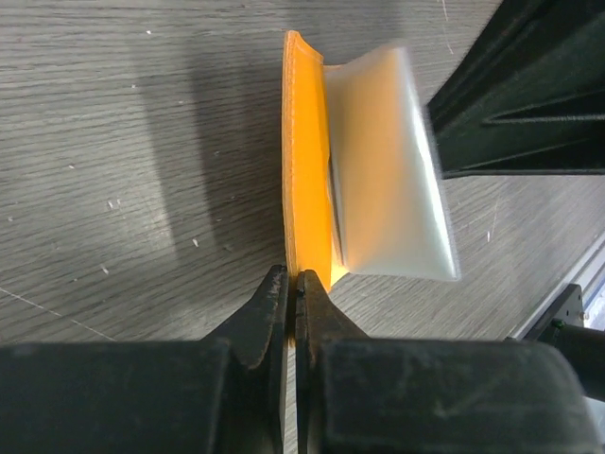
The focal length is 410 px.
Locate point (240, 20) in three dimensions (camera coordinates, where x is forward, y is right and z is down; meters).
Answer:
(0.170, -0.026, -0.087)

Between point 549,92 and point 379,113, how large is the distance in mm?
55

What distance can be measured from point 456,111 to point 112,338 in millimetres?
142

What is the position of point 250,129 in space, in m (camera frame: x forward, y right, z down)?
(0.175, -0.022, -0.042)

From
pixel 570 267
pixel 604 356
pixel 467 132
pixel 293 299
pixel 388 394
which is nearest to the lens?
pixel 388 394

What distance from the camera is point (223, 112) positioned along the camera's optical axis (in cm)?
16.6

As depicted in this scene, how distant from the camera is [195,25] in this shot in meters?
0.157

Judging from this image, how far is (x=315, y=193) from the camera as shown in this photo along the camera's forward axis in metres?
0.150

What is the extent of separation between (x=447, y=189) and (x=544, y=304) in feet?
0.719

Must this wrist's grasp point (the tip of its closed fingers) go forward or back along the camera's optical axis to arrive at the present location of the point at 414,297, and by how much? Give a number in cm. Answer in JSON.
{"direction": "forward", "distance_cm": 11.0}

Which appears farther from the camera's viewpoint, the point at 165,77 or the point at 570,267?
the point at 570,267

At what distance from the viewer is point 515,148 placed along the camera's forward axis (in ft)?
0.492

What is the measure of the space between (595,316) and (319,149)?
524mm

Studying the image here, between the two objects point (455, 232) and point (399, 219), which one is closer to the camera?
point (399, 219)

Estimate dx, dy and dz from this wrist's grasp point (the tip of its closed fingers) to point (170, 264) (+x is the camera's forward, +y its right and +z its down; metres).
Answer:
(0.004, -0.045, -0.005)

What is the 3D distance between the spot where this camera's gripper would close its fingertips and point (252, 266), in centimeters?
3.3

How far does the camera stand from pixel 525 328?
382mm

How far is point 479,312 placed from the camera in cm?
32.0

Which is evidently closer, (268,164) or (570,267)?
(268,164)

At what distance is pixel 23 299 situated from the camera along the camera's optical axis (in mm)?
122

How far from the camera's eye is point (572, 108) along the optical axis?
5.33 inches

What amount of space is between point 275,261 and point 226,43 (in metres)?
0.094

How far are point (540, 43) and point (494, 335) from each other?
274 mm

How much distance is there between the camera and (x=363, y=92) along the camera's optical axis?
15.5cm

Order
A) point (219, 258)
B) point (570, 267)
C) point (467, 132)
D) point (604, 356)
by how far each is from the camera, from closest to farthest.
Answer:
point (467, 132) < point (219, 258) < point (604, 356) < point (570, 267)

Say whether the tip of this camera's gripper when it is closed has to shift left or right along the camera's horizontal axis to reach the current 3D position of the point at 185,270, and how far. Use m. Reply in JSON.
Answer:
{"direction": "left", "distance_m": 0.041}

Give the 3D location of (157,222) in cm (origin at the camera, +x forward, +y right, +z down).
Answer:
(14.9, -5.3, -0.2)
